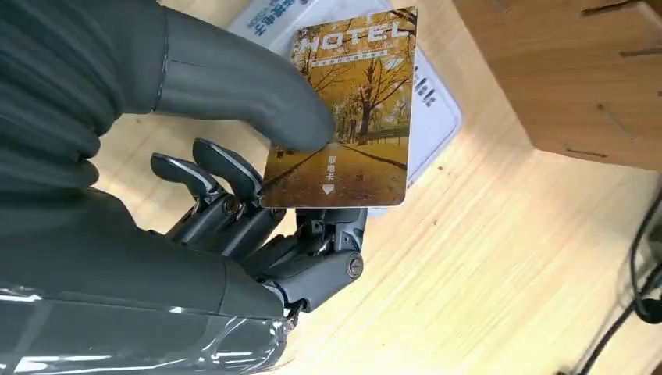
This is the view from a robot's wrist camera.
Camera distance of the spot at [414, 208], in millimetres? ~246 millimetres
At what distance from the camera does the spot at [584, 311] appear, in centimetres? ~34.8 centimetres
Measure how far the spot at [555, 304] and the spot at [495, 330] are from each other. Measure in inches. ~3.0 inches
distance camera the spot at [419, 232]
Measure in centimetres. ~25.3 centimetres
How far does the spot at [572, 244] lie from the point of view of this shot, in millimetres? ~316 millimetres
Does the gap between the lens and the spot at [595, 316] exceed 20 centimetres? yes
